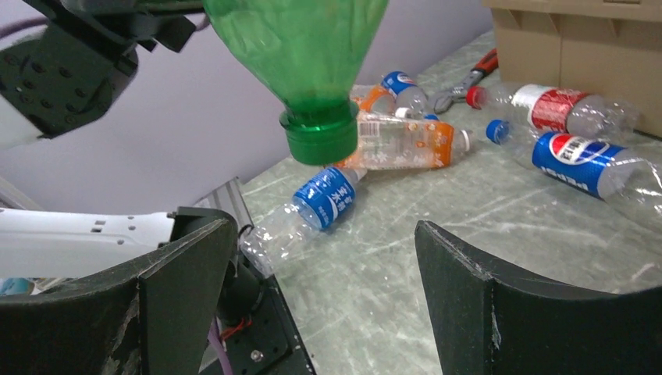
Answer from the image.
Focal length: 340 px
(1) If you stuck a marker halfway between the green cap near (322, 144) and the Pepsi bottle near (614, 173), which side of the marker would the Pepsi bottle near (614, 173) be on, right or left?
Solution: Right.
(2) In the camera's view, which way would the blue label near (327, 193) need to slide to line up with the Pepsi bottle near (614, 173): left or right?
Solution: Right.
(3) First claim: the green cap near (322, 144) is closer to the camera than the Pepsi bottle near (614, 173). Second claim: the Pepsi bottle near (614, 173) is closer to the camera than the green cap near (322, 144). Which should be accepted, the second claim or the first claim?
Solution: The first claim.
